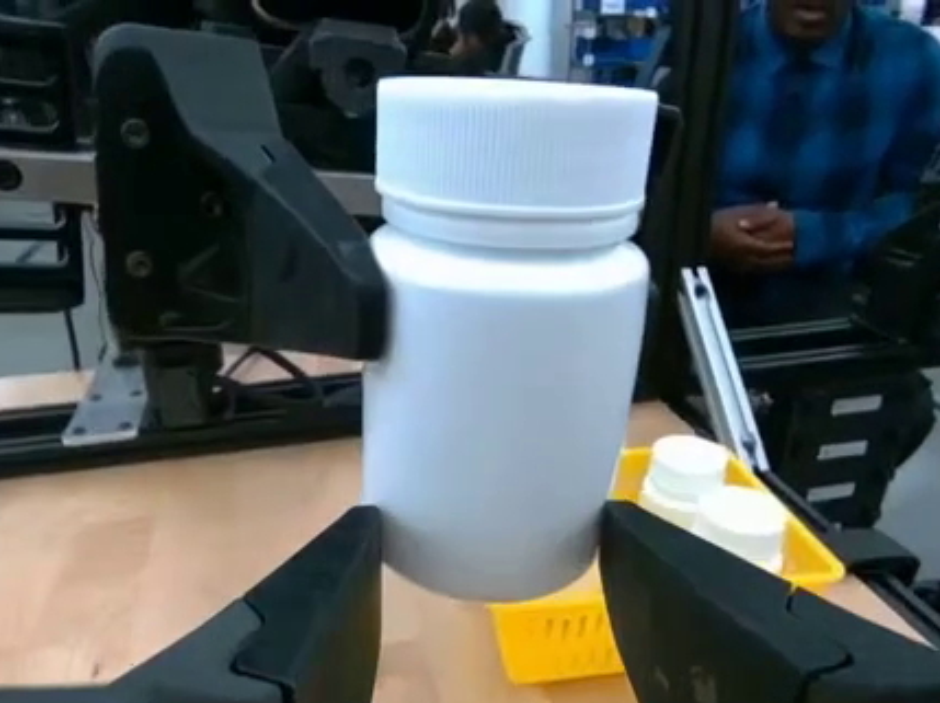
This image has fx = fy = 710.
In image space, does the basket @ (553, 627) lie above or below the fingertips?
The basket @ (553, 627) appears below the fingertips in the image.
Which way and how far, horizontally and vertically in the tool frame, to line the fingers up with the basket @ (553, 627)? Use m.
To center the basket @ (553, 627) on the tool axis, the gripper moves 0.044 meters right and 0.132 meters down.
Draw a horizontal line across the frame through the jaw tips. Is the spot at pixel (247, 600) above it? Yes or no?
No.
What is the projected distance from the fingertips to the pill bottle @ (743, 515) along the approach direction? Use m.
The forward offset of the pill bottle @ (743, 515) from the gripper's fingertips along the gripper's axis is 0.177 meters.
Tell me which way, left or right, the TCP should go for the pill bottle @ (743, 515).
In the photo, the pill bottle @ (743, 515) is found to the right of the gripper.
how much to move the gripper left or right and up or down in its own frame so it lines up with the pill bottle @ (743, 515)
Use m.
To center the pill bottle @ (743, 515) on the tool axis, the gripper moves 0.131 meters right and 0.097 meters down.
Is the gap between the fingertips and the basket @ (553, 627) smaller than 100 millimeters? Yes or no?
no
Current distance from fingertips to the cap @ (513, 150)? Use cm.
The Euclidean distance from the gripper fingertips to the cap @ (513, 150) is 5.6 centimeters.
